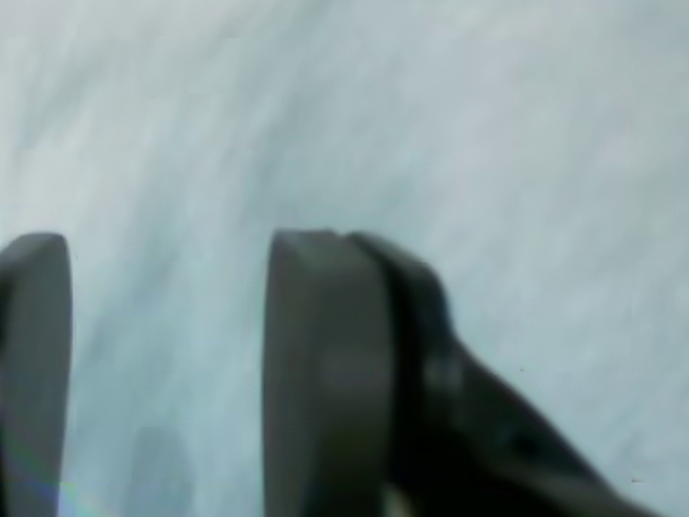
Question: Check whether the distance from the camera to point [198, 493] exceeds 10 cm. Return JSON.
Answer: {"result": true}

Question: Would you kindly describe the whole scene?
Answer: Dark gripper fingers reach up from the bottom of the view, in front of a pale, bluish-white surface. The surface looks soft and slightly uneven, with faint shading across it. The image is rather blurry, and no other distinct objects stand out.

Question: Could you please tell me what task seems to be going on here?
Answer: The gripper seems to be hovering over a pale surface with nothing held, though the exact task isn't clear.

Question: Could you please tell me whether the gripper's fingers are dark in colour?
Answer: Yes, they are dark.

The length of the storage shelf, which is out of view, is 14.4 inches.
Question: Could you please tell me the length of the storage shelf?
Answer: 14.4 inches.

